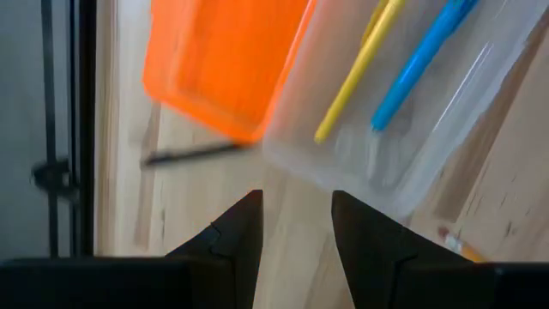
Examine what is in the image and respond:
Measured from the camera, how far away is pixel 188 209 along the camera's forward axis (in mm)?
322

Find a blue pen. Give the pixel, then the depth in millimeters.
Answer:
(419, 59), 208 millimeters

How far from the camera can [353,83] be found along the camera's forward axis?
0.231 metres

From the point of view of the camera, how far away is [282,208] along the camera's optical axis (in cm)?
28.4

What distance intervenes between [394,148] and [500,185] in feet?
0.281

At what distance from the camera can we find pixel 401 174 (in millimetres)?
241

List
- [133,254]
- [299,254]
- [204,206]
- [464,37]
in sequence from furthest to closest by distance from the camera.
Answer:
[133,254] > [204,206] > [299,254] > [464,37]

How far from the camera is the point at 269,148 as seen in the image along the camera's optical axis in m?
0.274

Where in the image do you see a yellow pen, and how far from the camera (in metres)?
(360,73), 0.228 metres

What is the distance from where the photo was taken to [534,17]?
19.2 centimetres

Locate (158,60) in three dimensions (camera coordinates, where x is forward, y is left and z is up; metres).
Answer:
(0.266, 0.114, 0.093)

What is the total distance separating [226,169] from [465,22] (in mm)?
241

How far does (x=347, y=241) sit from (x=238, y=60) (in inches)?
8.63

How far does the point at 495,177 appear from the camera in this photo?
0.721ft

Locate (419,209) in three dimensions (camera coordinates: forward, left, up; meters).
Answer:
(0.243, -0.125, -0.046)

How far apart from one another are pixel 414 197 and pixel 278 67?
0.168 metres

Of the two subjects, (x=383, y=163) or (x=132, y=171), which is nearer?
(x=383, y=163)

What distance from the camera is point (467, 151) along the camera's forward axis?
0.222 metres

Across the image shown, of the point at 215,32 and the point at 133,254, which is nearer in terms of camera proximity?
the point at 215,32
